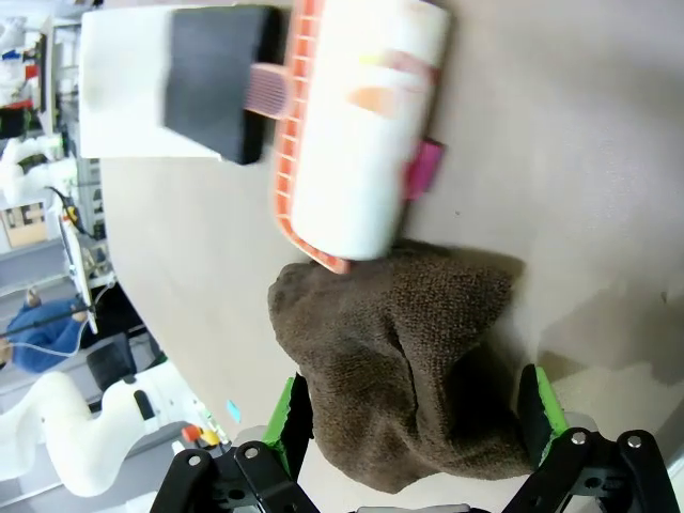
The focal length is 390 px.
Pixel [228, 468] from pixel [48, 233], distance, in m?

Roughly 2.938 m in a straight line.

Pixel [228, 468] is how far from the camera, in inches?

It's about 3.5 in away.

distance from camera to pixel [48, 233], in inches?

The camera is 87.4 in from pixel [48, 233].

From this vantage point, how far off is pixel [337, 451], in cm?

About 18.3 cm from the camera.

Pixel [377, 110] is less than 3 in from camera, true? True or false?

false

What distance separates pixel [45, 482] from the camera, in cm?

The depth is 221.0 cm.

